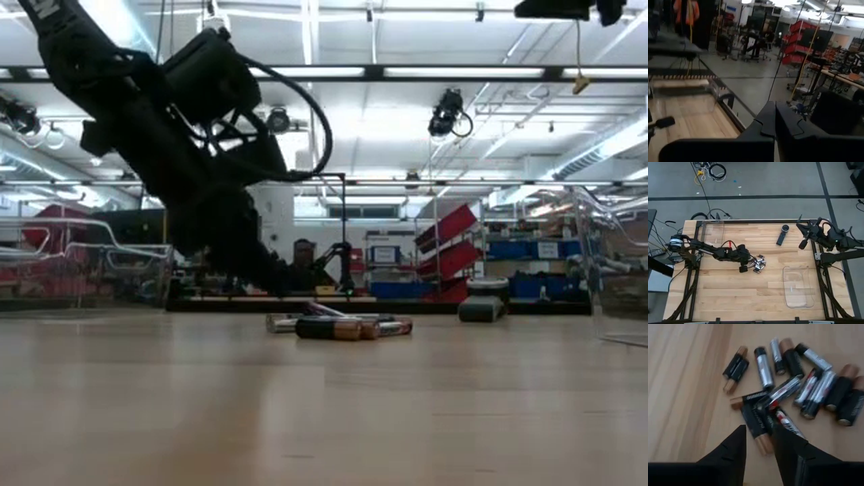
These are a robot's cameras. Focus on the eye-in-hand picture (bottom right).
Along the gripper's forward direction, how far do the fingertips have left to the black-and-copper battery at pixel x=757, y=425? Use m. 0.023
Is the black-and-copper battery at pixel x=757, y=425 left or right of the gripper, and by how much? Use m. Count right as positive. 0.002
